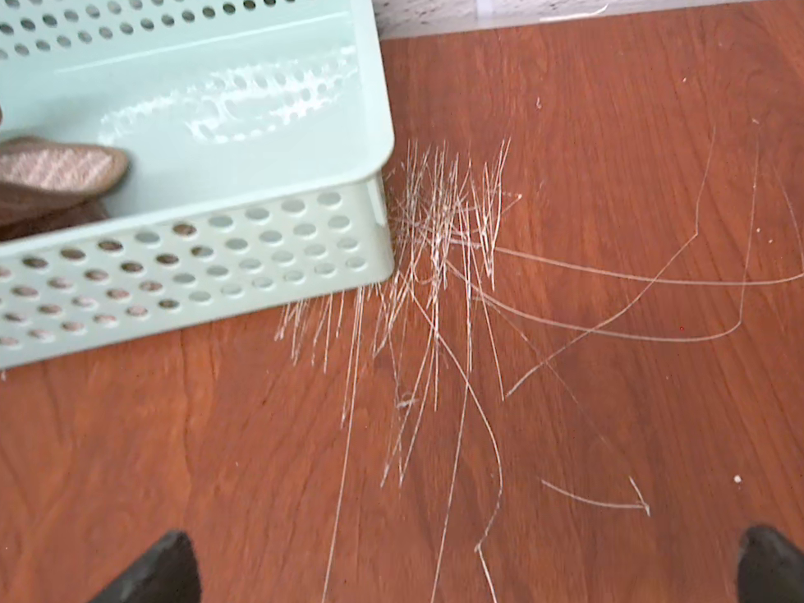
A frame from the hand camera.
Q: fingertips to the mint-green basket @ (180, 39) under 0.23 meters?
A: No.
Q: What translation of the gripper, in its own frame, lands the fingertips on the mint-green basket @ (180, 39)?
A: 0.221 meters left / 0.036 meters up / 0.361 meters forward.
